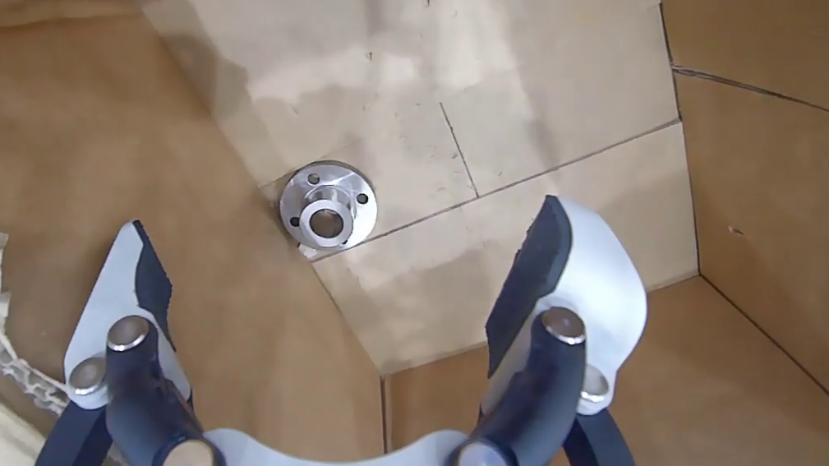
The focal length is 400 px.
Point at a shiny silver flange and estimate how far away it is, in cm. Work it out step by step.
Pixel: (328, 205)
Endpoints: (281, 218), (374, 195)
Size in the image = sqrt((374 - 281)**2 + (218 - 195)**2) = 96 px
Actual size ~ 5.6 cm
Depth = focal length * actual size / size in the image = 400 * 5.6 / 96 = 23.3 cm
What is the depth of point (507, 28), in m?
0.198
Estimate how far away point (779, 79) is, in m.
0.140
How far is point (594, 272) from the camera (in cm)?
8.5
